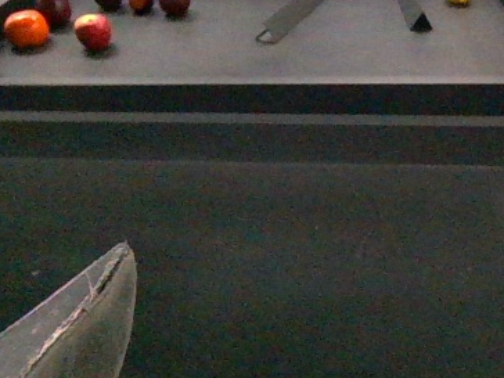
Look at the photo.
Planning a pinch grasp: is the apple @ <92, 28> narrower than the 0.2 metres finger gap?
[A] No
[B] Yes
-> [B] Yes
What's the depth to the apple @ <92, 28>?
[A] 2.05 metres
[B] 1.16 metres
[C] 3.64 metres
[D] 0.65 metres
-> [B] 1.16 metres
